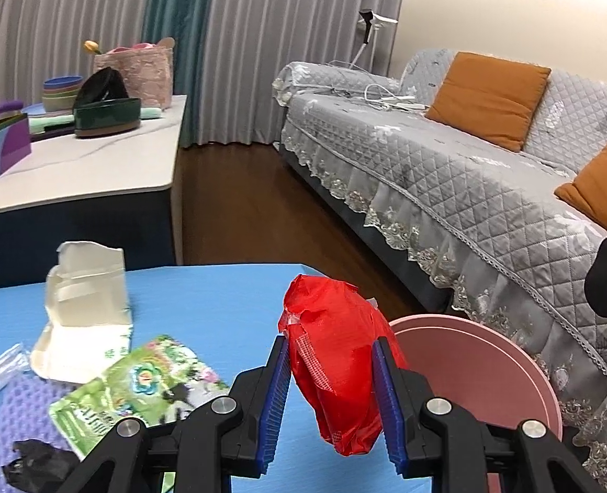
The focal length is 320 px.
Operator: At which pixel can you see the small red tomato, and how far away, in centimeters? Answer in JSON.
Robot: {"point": null, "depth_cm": null}
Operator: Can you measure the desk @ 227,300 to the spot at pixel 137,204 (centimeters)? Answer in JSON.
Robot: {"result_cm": 13.2}
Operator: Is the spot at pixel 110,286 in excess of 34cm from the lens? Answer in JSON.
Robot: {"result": false}
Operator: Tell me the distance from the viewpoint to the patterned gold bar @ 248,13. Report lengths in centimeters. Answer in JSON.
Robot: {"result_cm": null}
